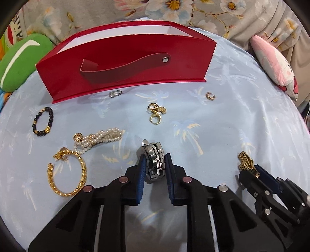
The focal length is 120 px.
Which is more close to camera, the silver watch at x=154, y=161 or the red box at x=124, y=60? Answer: The silver watch
how far the spot at x=180, y=111 from the silver watch at x=154, y=161
(in inches) Round it. Write numbers in words. Answer: Three inches
Taking the spot at x=237, y=143 as the closer one, how much farther is the spot at x=203, y=31? (in inches) Round it. Write numbers in words. Answer: Twelve inches
Of the spot at x=158, y=190 and the spot at x=236, y=100, which lies nearer to the camera? Answer: The spot at x=158, y=190
Estimate depth: the spot at x=216, y=66. (in inches) Round it. Write numbers in words. Answer: Eleven inches
How far is the spot at x=180, y=111 from where the picture was taken? (in inches) Round it. Write numbers in words. Answer: Seven inches
Estimate the distance from the camera to the spot at x=127, y=130. (in inches) Round it. Write numbers in words. Answer: Six inches
